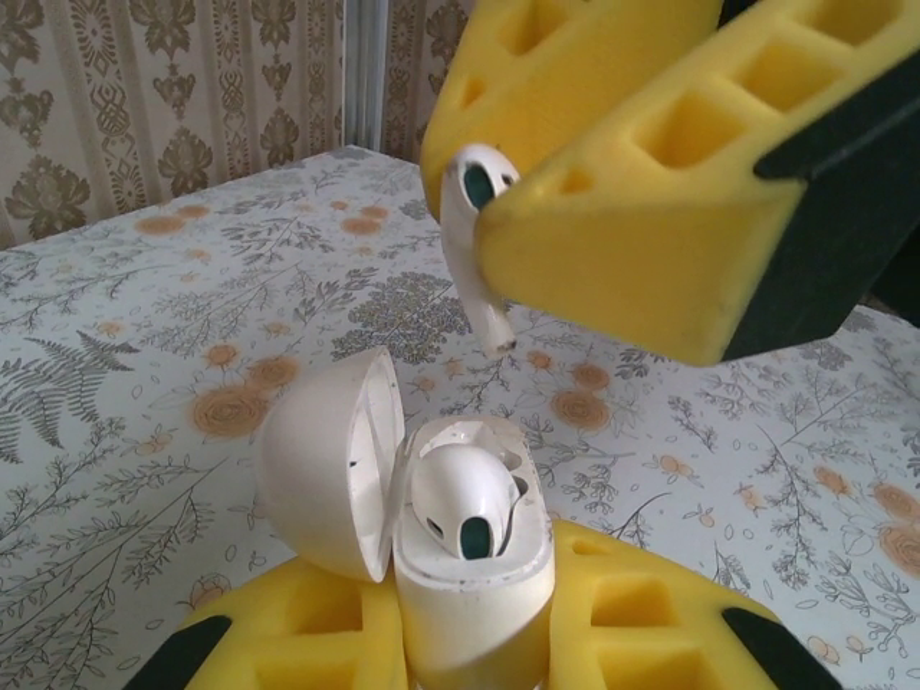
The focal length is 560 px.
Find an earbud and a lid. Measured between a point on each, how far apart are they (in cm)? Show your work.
Earbud: at (465, 492), depth ≈ 6.6 cm
Lid: at (331, 439), depth ≈ 6.4 cm
Gap in the image plane ≈ 1.7 cm
Depth gap = 6.6 - 6.4 = 0.2 cm
Straight-line distance = √(gap in the image plane² + depth gap²) = √(1.7² + 0.2²) = 1.7 cm
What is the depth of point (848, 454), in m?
0.375
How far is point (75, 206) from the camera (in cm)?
48.8
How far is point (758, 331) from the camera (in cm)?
8.3
